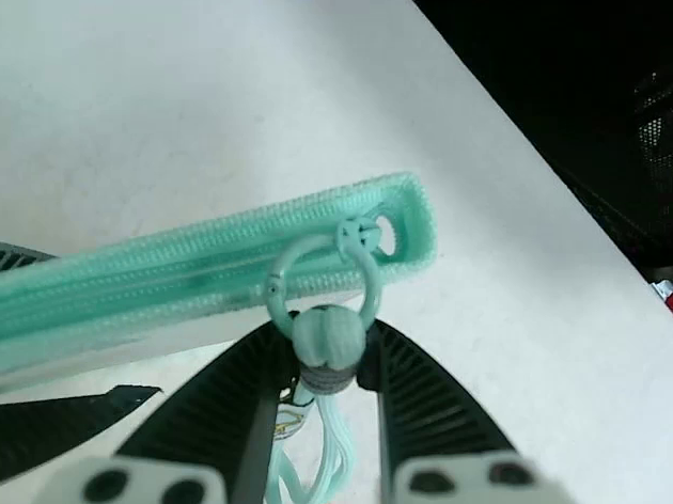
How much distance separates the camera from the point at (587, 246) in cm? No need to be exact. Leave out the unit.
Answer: 41
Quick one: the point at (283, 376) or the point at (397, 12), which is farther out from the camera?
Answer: point at (397, 12)
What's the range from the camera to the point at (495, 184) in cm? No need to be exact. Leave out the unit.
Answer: 40
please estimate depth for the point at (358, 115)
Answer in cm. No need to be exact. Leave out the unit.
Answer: 38
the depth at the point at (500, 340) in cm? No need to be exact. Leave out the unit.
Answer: 36
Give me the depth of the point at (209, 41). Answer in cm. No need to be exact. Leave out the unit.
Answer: 37
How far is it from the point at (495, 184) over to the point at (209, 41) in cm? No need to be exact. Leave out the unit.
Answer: 25
